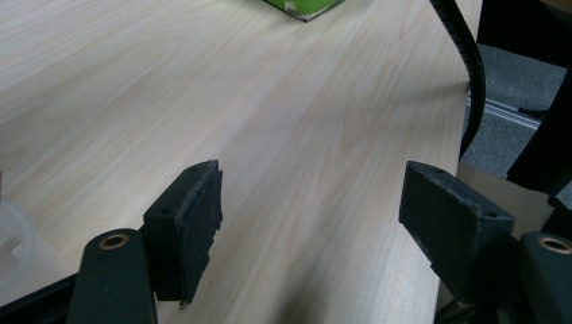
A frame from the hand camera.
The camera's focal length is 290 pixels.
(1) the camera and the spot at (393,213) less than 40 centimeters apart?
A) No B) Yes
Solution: B) Yes
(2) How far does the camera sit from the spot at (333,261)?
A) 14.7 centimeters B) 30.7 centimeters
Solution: A) 14.7 centimeters
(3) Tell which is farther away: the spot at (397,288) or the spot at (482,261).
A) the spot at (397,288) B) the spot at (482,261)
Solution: A) the spot at (397,288)
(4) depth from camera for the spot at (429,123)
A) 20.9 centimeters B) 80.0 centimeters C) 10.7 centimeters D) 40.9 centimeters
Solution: A) 20.9 centimeters
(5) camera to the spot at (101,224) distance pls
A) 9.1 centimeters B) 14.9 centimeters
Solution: B) 14.9 centimeters
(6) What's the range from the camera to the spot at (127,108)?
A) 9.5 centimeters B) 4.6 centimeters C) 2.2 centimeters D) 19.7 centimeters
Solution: D) 19.7 centimeters
